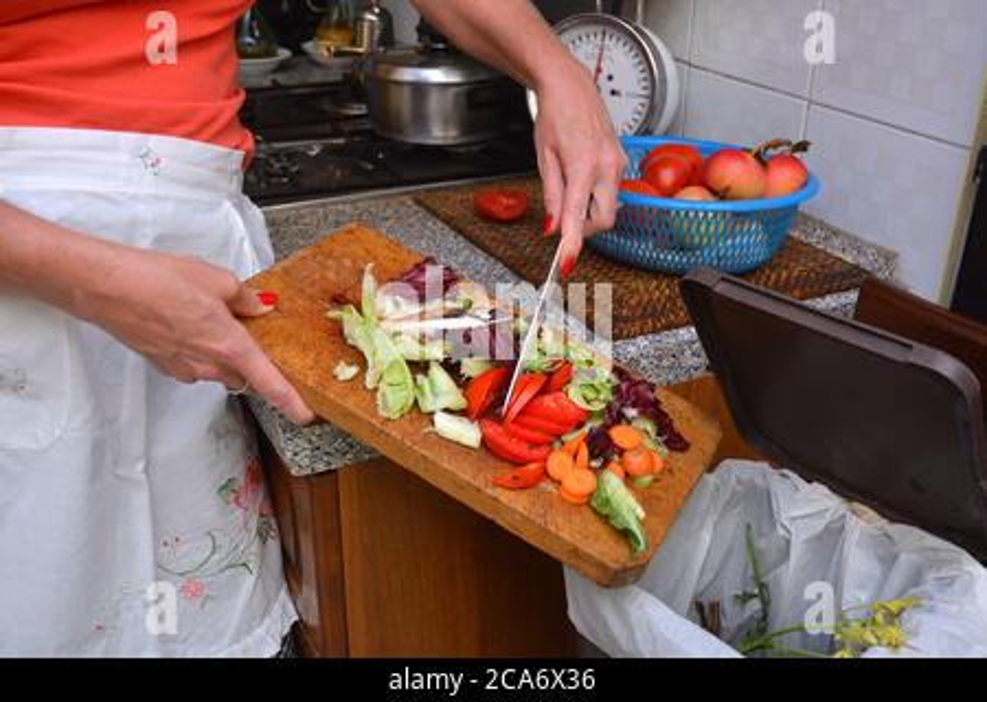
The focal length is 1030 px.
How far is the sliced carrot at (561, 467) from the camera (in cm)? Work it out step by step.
Endpoints: (559, 449), (559, 482)
Actual span ≈ 2.5 cm
Apparent span = 482 - 449 = 33 px
Depth = focal length × actual span / apparent span = 1030 × 2.5 / 33 = 78.0 cm
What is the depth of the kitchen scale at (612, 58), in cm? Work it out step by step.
Endpoints: (595, 1), (670, 124)
Actual span ≈ 18.7 cm
Apparent span = √((670 - 595)² + (124 - 1)²) = 144 px
Depth = focal length × actual span / apparent span = 1030 × 18.7 / 144 = 133.8 cm
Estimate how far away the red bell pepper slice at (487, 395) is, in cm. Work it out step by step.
Endpoints: (495, 365), (475, 419)
Actual span ≈ 4.8 cm
Apparent span = √((495 - 475)² + (419 - 365)²) = 58 px
Depth = focal length × actual span / apparent span = 1030 × 4.8 / 58 = 85.2 cm
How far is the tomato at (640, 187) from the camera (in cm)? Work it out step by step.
Endpoints: (620, 187), (660, 193)
Actual span ≈ 4.3 cm
Apparent span = √((660 - 620)² + (193 - 187)²) = 40 px
Depth = focal length × actual span / apparent span = 1030 × 4.3 / 40 = 110.7 cm
